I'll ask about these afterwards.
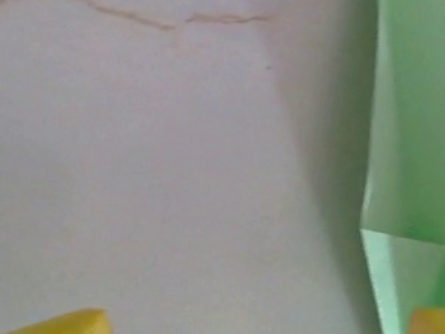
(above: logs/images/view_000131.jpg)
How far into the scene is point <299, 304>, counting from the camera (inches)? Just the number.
7.4
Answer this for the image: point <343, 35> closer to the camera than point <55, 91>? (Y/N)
N
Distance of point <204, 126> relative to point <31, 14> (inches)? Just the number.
2.1
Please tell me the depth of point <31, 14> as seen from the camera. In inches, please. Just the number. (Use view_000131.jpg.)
5.1
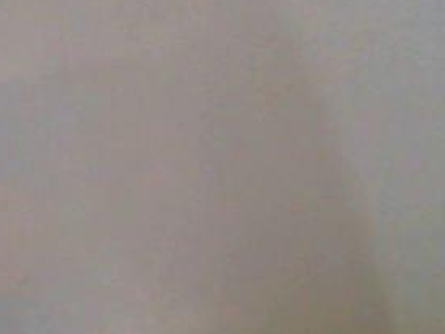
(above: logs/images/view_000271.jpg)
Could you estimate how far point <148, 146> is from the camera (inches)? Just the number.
3.3
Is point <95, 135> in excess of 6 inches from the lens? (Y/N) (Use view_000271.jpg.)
N
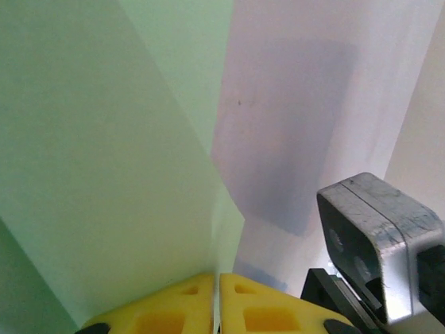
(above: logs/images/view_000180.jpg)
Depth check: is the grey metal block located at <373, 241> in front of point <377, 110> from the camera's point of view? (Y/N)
Y
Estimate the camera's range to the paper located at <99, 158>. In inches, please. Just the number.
2.7
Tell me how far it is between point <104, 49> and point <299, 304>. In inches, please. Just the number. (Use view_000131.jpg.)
3.9
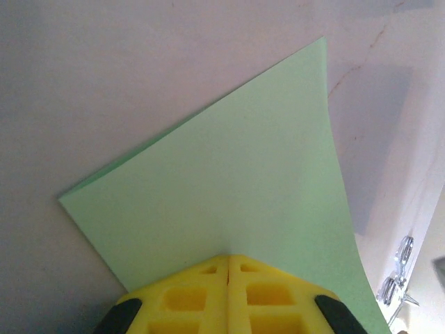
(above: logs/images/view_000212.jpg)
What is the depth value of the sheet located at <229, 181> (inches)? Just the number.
3.2
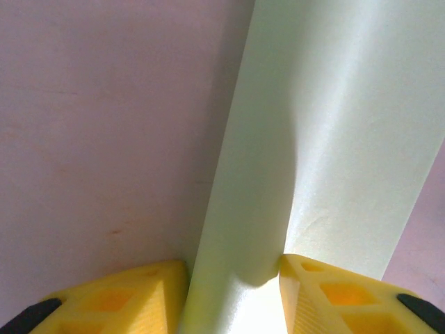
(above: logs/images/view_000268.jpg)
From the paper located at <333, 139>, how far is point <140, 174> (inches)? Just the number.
2.3
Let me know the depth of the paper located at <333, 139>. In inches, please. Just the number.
3.3
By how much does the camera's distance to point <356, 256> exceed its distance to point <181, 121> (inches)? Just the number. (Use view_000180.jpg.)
1.3
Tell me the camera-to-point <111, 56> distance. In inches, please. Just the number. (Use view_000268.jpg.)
2.4
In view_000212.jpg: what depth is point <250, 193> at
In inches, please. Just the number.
3.5
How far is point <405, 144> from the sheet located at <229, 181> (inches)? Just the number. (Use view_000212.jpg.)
8.1
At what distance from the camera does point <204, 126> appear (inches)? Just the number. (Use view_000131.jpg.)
6.2
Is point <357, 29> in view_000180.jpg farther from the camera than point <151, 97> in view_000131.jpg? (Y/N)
Y
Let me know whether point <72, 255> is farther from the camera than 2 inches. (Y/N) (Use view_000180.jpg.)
Y
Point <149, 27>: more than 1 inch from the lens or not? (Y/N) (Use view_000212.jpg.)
Y
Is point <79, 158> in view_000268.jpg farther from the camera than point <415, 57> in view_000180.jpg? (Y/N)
N
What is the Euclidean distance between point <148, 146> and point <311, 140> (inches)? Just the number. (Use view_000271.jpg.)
1.1
